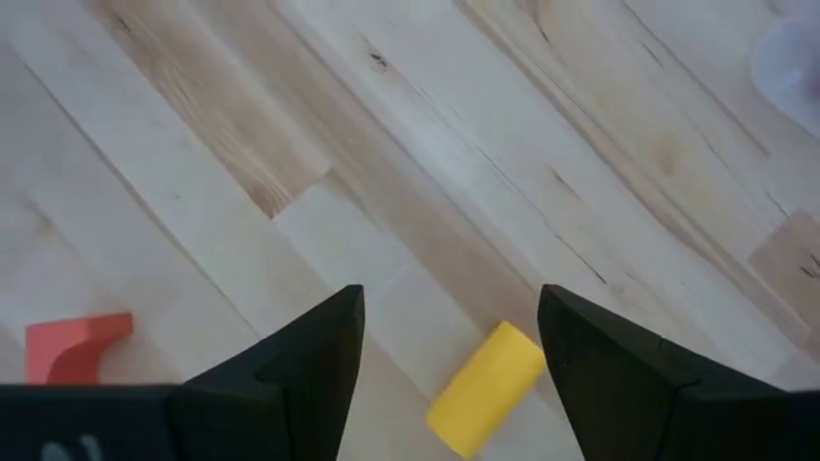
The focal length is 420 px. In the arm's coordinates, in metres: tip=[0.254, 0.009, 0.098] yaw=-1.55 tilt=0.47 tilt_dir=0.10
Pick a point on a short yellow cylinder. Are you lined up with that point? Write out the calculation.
Short yellow cylinder: pixel (486, 389)
Spot straight below the gripper: (444, 291)
Offset right in the image ≈ 0.018 m
Offset up in the image ≈ -0.044 m
Image right, in the arm's axes = (cos(yaw), sin(yaw)) = (cos(-1.55), sin(-1.55)) = (0.021, -1.000)
Image up, in the arm's axes = (-sin(yaw), cos(yaw)) = (1.000, 0.021)
Move = offset right × image right + offset up × image up = 0.018 × (0.021, -1.000) + (-0.044) × (1.000, 0.021) = (-0.044, -0.019) m
New position = tip + move = (0.254, 0.009) + (-0.044, -0.019) = (0.210, -0.010) m
Length of the move = √((-0.044)² + (-0.019)²) = 0.048 m
Lined up (within 0.02 m)? 0.048 ≥ 0.02, so no
